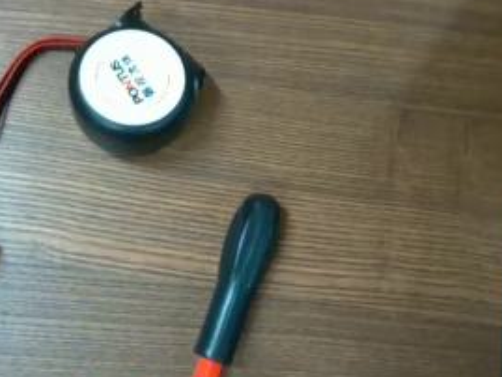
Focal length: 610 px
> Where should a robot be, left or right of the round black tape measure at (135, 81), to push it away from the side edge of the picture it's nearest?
left
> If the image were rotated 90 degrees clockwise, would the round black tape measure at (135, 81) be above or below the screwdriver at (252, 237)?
above
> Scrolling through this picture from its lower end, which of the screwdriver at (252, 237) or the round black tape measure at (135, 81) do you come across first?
the screwdriver
